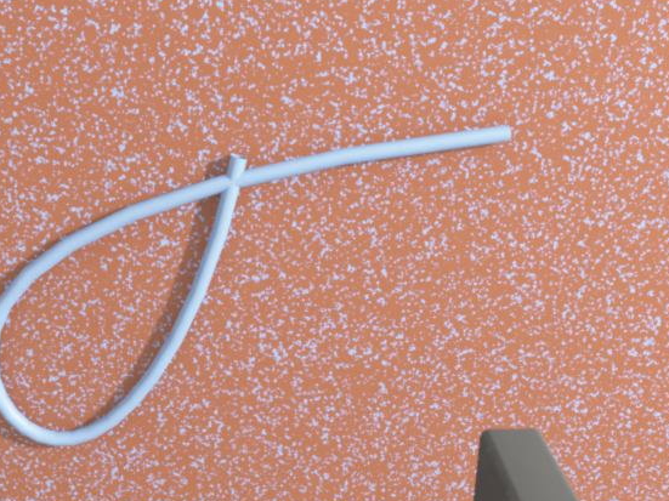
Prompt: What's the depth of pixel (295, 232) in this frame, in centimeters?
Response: around 24.1 centimeters

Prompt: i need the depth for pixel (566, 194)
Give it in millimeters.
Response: around 247 millimeters

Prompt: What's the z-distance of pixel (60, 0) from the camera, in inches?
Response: around 8.2 inches

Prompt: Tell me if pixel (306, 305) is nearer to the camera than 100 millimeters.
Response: no

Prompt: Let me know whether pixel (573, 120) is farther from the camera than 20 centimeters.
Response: yes

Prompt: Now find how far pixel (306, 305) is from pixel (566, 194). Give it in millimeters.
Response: around 96 millimeters

